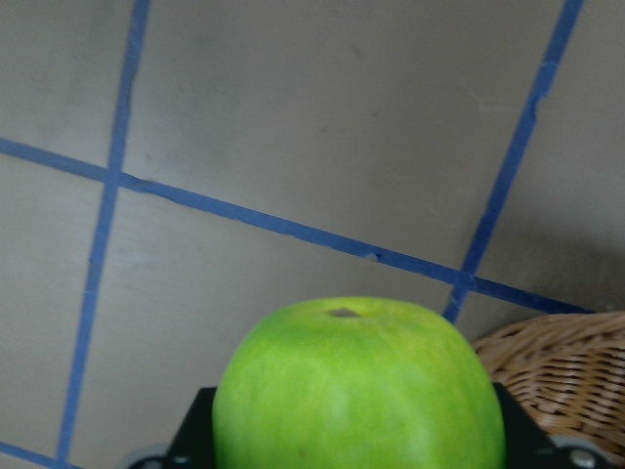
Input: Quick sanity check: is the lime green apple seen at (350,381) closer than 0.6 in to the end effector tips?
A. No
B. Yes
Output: A
